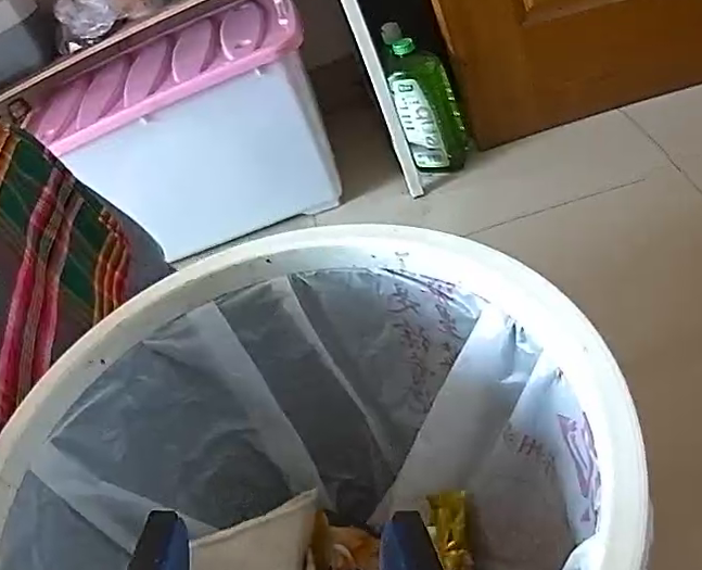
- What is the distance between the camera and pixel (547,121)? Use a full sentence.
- The distance from the camera to pixel (547,121) comes out to 44.5in.
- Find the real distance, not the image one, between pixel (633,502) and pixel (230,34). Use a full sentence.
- Between pixel (633,502) and pixel (230,34), the distance is 41.0in.
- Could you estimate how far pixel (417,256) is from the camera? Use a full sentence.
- The distance from the camera to pixel (417,256) comes out to 10.2in.
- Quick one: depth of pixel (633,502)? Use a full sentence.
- Pixel (633,502) is at a depth of 6.1in.
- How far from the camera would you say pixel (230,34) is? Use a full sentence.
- From the look of it, pixel (230,34) is 41.1in from the camera.
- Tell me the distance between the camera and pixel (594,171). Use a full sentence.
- From the viewpoint of this photo, pixel (594,171) is 40.6in away.
